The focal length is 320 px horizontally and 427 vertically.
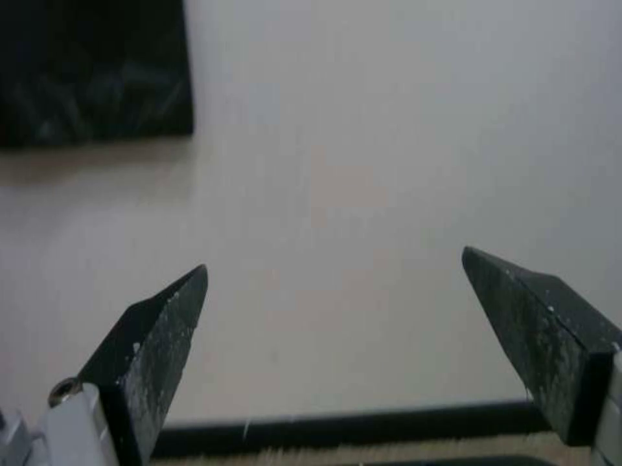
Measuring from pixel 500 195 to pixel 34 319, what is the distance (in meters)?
0.72

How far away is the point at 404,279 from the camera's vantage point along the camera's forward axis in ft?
1.66

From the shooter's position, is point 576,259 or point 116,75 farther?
point 576,259

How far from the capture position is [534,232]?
1.645ft

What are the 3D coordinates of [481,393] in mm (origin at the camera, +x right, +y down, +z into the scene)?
(321, 223, 591)

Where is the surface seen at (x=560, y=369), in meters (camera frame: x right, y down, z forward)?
(0.064, 0.025, 0.079)

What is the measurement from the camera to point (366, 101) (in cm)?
42.6

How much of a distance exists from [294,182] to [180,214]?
0.17m

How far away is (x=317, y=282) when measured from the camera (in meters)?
0.50

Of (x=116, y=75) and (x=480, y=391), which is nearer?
(x=116, y=75)

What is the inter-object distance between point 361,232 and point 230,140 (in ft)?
0.70

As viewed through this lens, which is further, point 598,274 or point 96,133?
point 598,274

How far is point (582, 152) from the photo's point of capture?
471 millimetres

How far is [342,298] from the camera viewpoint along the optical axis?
0.51 m

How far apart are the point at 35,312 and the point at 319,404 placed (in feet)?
1.51

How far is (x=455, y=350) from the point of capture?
55.4 centimetres

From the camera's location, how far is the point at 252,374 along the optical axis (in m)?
0.54

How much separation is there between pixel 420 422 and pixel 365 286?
0.816ft

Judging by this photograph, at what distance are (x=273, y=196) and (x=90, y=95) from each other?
0.787ft

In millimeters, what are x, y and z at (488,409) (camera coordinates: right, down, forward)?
(339, 247, 595)

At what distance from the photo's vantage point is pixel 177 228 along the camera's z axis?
1.486 ft
